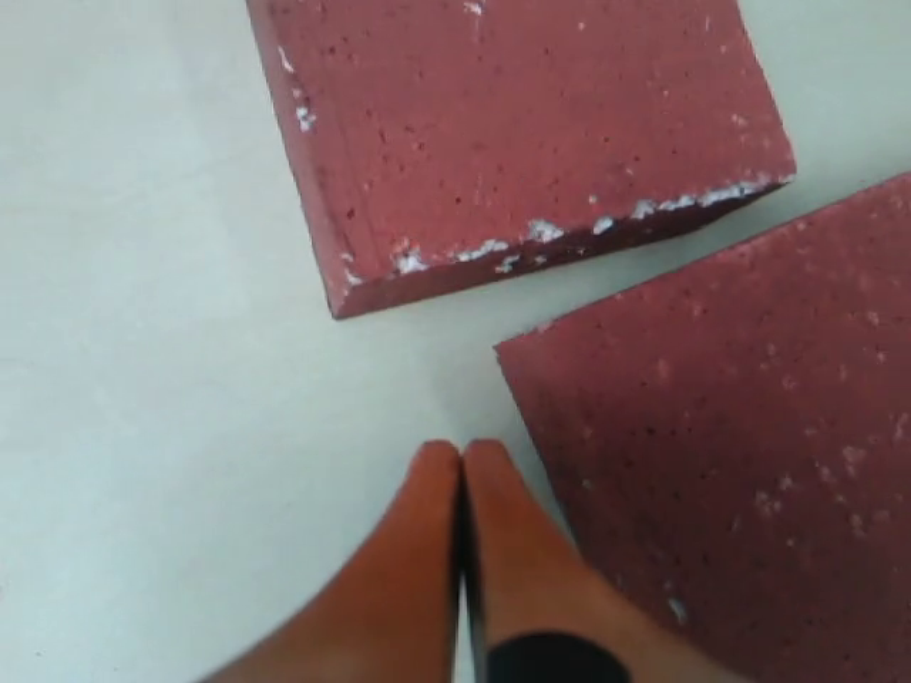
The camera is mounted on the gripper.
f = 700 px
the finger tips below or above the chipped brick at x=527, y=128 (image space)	below
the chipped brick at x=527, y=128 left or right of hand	right
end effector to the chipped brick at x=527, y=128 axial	7.1 cm
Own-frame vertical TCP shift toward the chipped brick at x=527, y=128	up
